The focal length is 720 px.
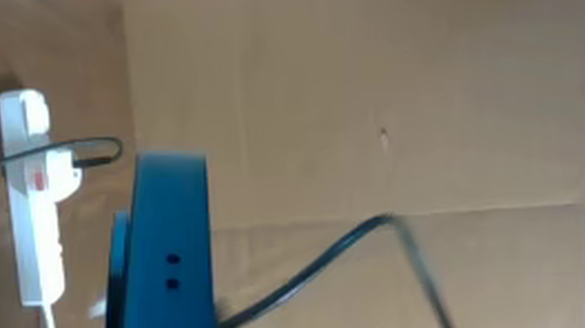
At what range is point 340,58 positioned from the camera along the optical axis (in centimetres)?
101.7

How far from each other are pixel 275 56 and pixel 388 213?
0.873 feet

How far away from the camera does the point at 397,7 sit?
1007mm

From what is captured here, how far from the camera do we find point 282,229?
1037 millimetres

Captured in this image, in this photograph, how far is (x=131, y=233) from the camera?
3.67 inches

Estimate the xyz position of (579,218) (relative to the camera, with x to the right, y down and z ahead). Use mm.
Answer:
(355, 68, 998)

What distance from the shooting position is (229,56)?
40.75 inches

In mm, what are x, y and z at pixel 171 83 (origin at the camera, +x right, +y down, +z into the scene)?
(-179, -119, 1047)

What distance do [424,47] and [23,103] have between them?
56.1 cm

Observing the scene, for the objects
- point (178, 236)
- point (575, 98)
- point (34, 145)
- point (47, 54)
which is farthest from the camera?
point (575, 98)

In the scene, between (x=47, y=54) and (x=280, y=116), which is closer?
(x=47, y=54)

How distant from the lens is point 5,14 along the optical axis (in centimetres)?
67.7

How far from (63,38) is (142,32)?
0.24m

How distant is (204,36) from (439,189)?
386mm

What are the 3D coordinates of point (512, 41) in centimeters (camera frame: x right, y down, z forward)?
(27.5, -15.9, 99.1)

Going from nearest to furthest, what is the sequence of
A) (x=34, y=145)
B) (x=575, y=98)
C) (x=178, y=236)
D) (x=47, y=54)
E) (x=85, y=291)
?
(x=178, y=236) → (x=34, y=145) → (x=47, y=54) → (x=85, y=291) → (x=575, y=98)

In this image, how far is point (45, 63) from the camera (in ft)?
2.50

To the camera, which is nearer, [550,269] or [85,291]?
[85,291]

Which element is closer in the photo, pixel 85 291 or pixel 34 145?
pixel 34 145

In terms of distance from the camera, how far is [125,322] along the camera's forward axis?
0.08m

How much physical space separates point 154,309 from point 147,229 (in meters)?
0.01

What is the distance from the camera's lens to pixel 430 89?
3.300 ft

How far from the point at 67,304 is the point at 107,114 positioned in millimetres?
291
